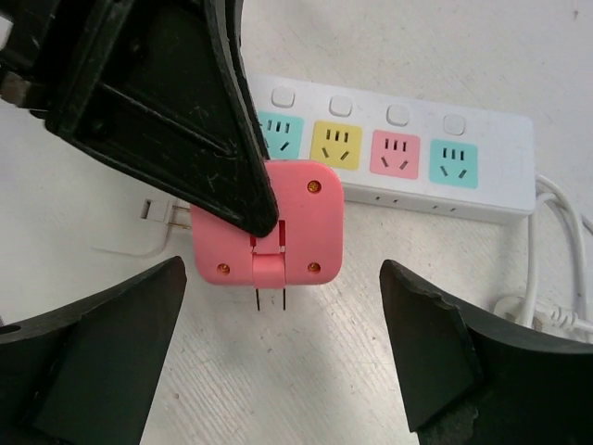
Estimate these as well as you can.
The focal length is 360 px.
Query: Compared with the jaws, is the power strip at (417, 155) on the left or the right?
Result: right
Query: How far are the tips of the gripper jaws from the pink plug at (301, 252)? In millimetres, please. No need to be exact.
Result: 14
